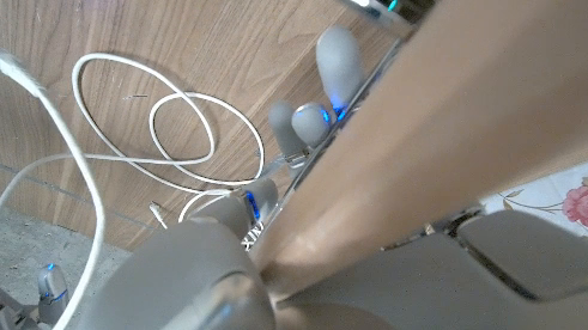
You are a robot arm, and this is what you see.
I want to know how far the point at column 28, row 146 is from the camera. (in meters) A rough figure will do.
0.47 m.
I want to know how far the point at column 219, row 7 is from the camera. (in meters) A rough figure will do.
0.26 m.
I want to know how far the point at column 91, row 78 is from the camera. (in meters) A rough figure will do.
0.34 m.
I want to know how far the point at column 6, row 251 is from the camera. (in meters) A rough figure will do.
0.64 m.
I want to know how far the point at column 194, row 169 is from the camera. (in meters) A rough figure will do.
0.45 m.
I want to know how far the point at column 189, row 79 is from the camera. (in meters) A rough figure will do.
0.32 m.
